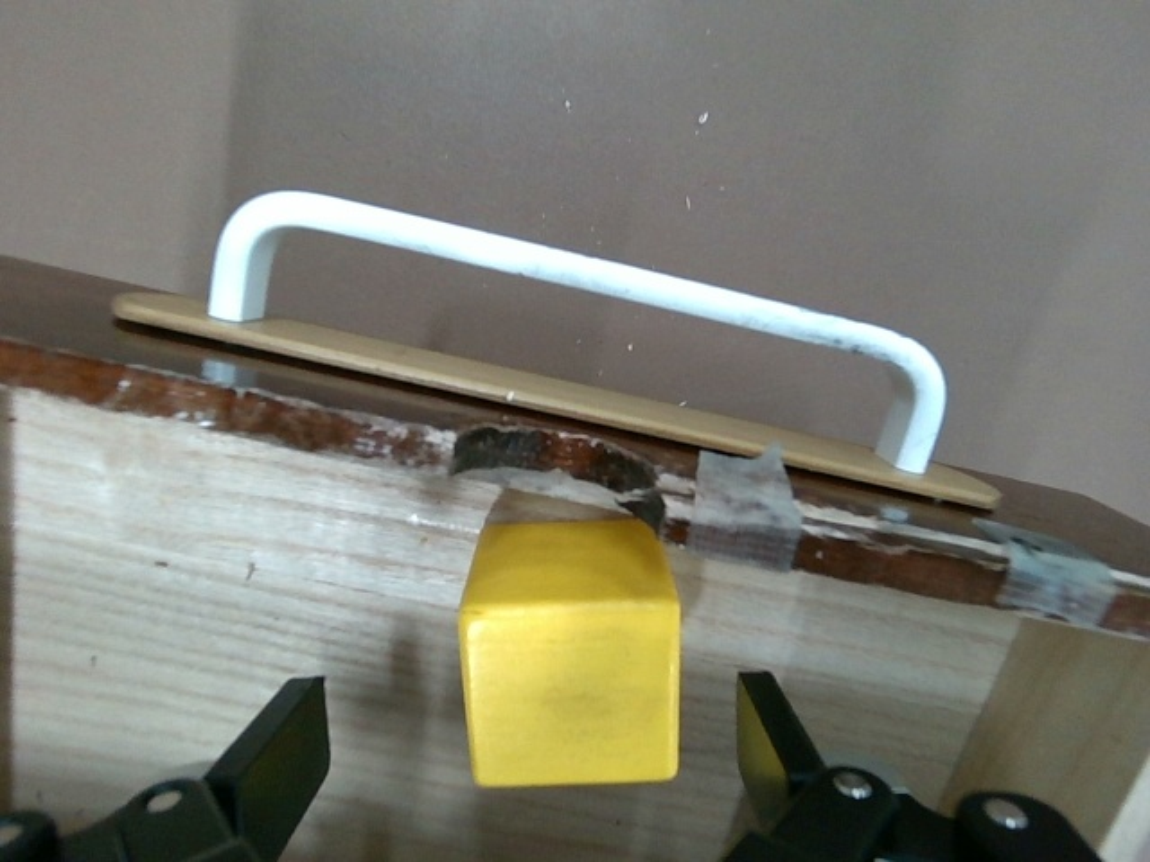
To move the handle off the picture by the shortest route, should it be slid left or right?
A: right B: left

B

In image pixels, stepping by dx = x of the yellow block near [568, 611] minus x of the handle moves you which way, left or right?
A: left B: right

B

